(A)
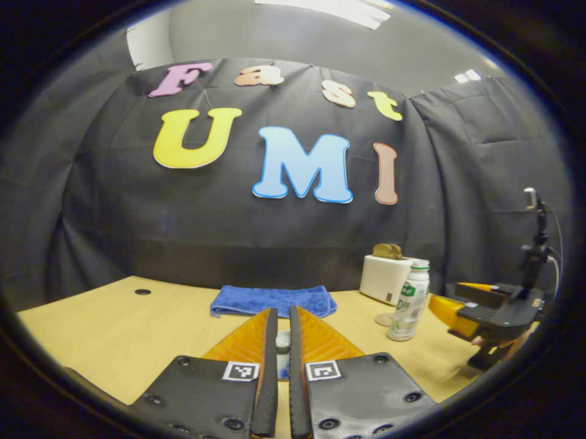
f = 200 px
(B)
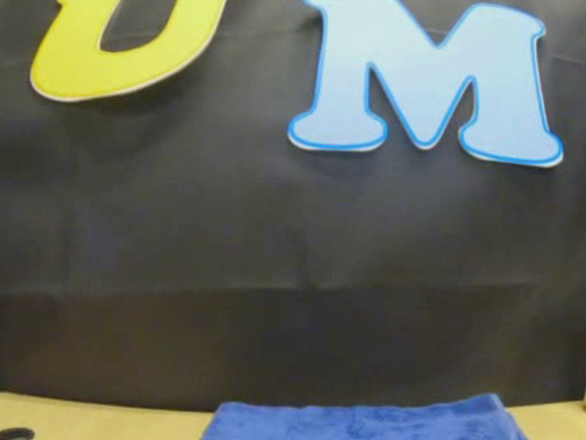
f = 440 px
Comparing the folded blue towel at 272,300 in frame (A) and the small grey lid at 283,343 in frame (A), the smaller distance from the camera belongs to the small grey lid.
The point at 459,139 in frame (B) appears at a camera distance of 58.1 cm.
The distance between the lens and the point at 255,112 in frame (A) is 77.5 cm.
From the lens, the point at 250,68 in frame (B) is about 61.1 cm away.
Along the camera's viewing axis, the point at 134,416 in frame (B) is 54.5 cm out.
